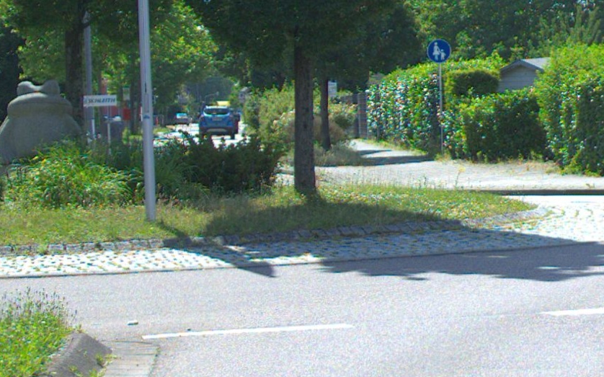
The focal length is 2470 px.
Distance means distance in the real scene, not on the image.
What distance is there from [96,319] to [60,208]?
863cm

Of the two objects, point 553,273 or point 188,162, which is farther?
point 188,162

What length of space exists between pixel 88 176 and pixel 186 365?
43.1 ft

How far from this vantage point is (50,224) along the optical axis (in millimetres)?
26240

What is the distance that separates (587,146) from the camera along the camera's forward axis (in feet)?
170

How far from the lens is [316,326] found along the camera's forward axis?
17929 mm

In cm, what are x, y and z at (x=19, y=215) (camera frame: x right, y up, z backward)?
(-303, -30, -2683)

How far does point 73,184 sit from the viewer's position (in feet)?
94.3

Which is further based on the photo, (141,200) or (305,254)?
(141,200)

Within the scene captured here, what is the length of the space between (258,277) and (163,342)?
4457 mm

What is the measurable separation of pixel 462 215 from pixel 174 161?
10.8 ft

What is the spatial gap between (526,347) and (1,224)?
10.9 m

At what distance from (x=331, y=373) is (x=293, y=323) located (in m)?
2.84

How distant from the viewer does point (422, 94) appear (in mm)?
74102

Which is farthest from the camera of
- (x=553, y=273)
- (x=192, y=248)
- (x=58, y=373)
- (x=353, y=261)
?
(x=192, y=248)

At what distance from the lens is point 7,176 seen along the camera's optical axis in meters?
29.1

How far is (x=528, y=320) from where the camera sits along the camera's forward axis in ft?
59.6

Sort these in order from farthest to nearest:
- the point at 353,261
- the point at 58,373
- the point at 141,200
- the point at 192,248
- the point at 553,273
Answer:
1. the point at 141,200
2. the point at 192,248
3. the point at 353,261
4. the point at 553,273
5. the point at 58,373

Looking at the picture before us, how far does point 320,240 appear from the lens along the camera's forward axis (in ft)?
83.5

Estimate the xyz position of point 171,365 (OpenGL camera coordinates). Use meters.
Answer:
(-0.84, -1.14, -15.99)

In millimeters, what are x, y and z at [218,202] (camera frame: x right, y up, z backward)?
(-952, -152, -28505)

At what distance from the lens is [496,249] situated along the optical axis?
24246 millimetres
